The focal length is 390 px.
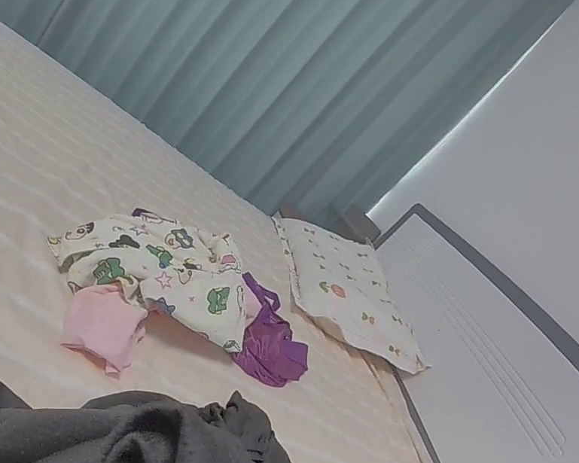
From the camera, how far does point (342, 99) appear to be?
1753 millimetres

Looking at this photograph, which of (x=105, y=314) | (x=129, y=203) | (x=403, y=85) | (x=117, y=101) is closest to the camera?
(x=105, y=314)

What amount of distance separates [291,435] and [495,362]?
0.635 meters

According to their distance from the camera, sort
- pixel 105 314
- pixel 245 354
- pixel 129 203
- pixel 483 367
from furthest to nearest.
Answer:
pixel 483 367
pixel 129 203
pixel 245 354
pixel 105 314

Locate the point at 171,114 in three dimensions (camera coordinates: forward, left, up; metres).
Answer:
(1.667, 0.512, 0.529)

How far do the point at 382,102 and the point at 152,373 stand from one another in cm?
165.5

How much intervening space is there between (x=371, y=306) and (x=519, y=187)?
27.19 inches

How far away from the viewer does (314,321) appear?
1.015 meters

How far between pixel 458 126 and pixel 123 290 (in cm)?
180.4

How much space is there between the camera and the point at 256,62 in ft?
5.373

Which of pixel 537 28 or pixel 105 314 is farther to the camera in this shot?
pixel 537 28

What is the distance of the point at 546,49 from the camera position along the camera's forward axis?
1616 mm

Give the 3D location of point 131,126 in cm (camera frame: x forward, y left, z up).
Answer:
(121.1, 51.0, 35.6)

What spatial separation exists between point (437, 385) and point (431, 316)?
246mm

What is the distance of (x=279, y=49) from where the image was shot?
5.333ft

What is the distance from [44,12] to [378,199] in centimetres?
177.8

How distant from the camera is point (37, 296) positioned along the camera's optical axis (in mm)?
397

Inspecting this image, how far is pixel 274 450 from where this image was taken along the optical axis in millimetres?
478

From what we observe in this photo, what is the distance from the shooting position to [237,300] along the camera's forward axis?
592 mm

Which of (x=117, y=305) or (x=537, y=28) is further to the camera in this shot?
(x=537, y=28)

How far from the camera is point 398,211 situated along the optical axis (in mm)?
1766

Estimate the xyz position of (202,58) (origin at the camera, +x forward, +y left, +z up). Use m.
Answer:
(1.595, 0.353, 0.750)

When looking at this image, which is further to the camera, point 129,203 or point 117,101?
point 117,101
